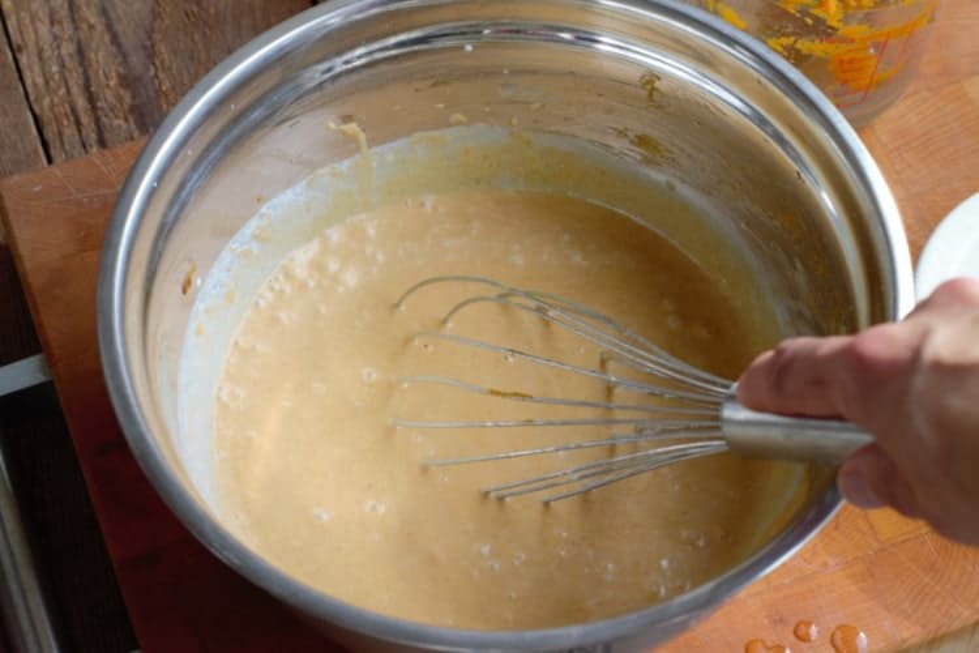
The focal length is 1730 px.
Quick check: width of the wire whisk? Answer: 6.3cm.
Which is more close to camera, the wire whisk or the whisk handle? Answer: The whisk handle.
